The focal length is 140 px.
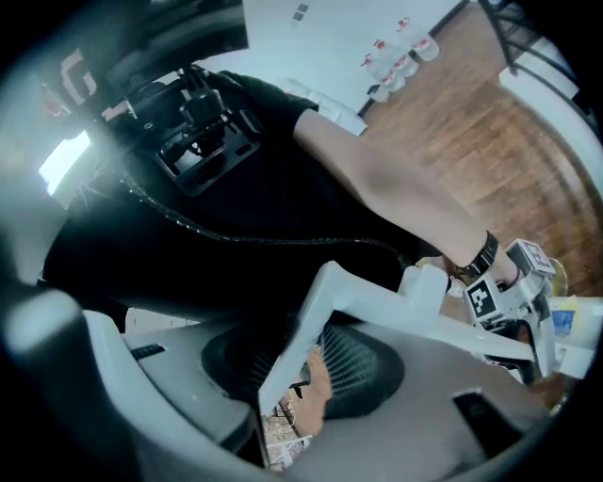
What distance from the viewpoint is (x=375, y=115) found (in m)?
1.368

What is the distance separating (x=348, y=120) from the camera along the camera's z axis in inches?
58.46

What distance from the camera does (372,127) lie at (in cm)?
143.6

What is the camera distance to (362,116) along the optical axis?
159.5 centimetres

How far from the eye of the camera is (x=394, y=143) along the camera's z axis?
45.68 inches

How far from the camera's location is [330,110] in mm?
1376

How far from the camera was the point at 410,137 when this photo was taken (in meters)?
0.977

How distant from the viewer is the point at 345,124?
5.088 feet
